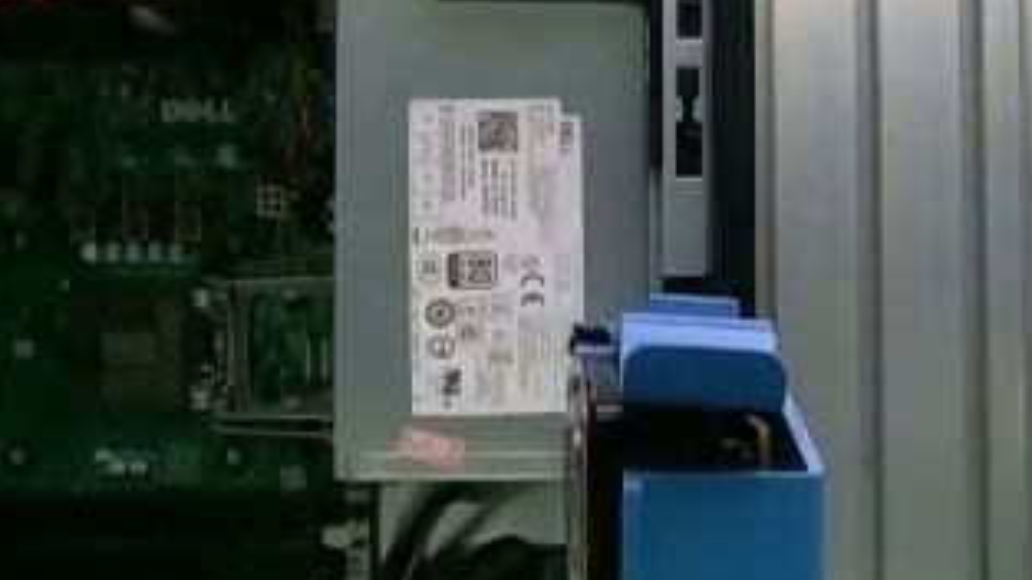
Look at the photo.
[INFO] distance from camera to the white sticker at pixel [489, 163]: 321 mm
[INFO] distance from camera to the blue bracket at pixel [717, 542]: 128 mm
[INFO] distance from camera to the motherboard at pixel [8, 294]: 453 mm
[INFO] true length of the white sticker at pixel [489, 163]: 77 mm
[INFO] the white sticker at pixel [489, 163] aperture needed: 42 mm
